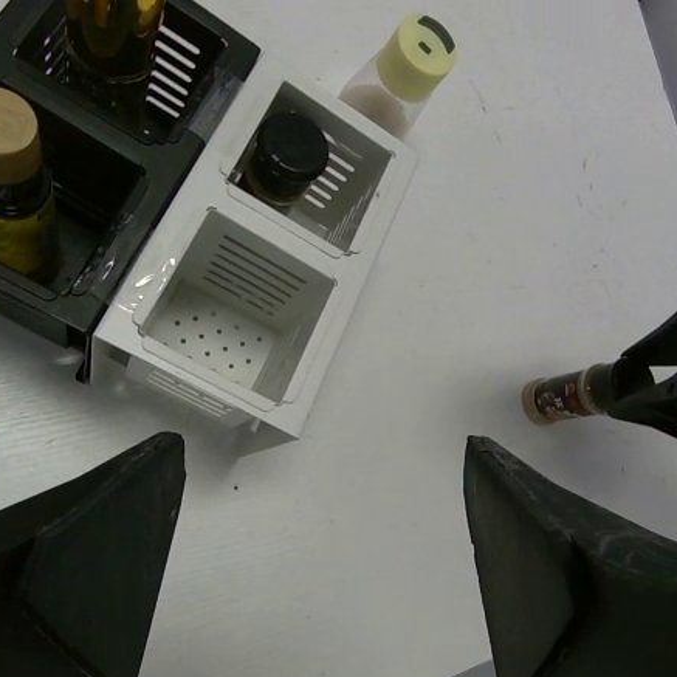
Query: Tell me whether the black box at (x=118, y=171) is left or right of the end effector.
Result: Left.
Query: How far past the fingertips, in the pointing direction, is the black box at (x=118, y=171)?
Result: 0.19 meters.
